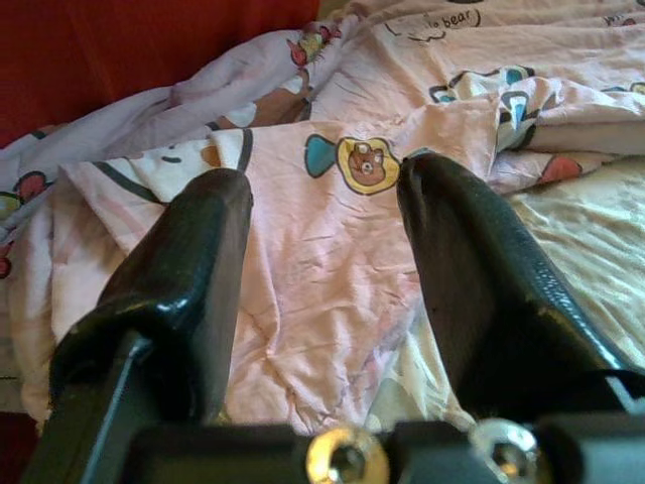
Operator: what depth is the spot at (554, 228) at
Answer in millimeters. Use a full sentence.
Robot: The scene depth at the spot at (554, 228) is 442 millimetres.
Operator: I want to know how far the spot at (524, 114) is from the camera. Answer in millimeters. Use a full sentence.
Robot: Relative to the camera, the spot at (524, 114) sits at a depth of 428 millimetres.
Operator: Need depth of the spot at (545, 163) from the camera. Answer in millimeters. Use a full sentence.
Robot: The range from the camera to the spot at (545, 163) is 464 millimetres.
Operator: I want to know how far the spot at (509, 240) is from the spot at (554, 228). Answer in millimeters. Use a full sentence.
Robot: A straight line from the spot at (509, 240) to the spot at (554, 228) would be 446 millimetres long.
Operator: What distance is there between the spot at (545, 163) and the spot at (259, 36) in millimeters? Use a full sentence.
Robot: As the crow flies, the spot at (545, 163) to the spot at (259, 36) is 406 millimetres.
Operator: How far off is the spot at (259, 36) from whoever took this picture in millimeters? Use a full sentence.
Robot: The spot at (259, 36) sits 554 millimetres from the camera.
